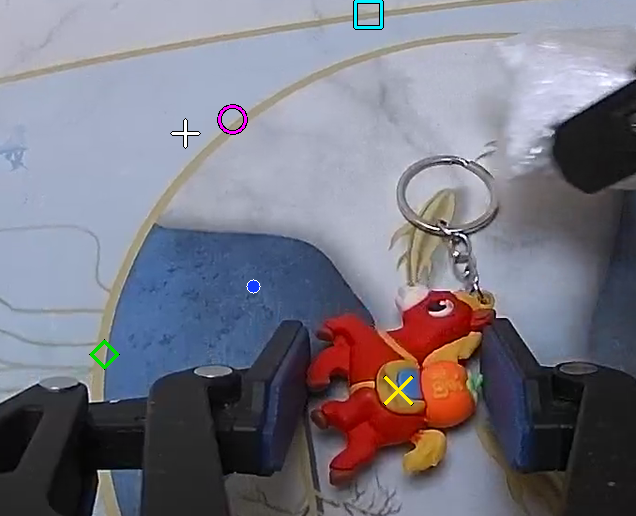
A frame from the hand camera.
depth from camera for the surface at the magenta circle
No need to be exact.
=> About 0.23 m from the camera.
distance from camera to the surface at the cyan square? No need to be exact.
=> It's about 0.26 m away.
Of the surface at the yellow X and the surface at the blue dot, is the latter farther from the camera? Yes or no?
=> yes
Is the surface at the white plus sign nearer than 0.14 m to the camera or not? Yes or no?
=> no
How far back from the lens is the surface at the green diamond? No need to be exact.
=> That's 0.18 m.
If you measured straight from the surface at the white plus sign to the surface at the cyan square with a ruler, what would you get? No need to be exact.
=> I'd say 0.09 m.
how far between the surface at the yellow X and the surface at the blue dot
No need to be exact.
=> I'd say 0.05 m.
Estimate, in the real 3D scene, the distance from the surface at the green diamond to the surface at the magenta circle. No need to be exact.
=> Approximately 0.09 m.
